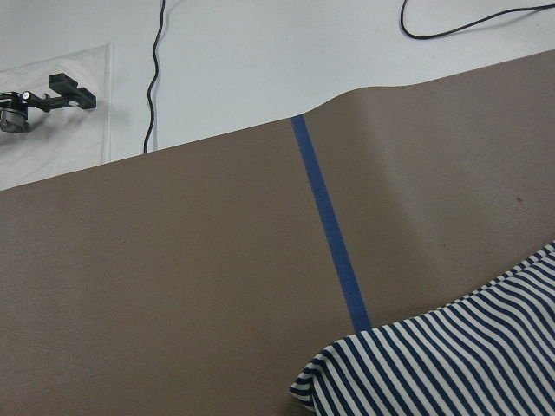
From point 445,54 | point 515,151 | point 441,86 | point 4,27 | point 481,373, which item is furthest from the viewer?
point 4,27

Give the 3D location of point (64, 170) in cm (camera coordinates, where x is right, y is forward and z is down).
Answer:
(-24.6, 46.5, -4.6)

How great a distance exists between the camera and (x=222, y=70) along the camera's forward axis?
0.510 metres

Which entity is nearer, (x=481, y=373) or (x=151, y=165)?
(x=481, y=373)

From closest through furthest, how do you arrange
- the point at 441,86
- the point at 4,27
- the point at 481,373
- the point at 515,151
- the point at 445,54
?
the point at 481,373, the point at 515,151, the point at 441,86, the point at 445,54, the point at 4,27

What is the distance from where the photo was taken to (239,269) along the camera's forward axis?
265 millimetres

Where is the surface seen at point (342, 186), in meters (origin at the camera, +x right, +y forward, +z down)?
(0.045, 0.282, -0.017)

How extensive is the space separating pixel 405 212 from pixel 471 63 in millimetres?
292

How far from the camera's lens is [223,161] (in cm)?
31.0

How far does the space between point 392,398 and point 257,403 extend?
7.3 centimetres

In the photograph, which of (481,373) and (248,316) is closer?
(481,373)

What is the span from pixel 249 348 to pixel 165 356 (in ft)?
0.172

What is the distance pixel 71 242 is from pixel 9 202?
7.6 centimetres

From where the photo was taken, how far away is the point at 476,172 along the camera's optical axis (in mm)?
273

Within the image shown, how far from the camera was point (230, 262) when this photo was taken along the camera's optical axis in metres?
0.269

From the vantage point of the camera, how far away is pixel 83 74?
0.542 metres

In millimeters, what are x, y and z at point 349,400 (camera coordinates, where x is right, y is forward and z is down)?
(37, 209, 99)

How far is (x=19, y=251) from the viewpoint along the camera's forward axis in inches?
11.76

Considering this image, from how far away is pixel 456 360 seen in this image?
0.695 ft

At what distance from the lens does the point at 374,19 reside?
20.35 inches

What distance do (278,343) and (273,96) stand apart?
0.321 m

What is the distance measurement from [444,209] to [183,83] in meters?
0.371

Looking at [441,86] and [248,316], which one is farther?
[441,86]
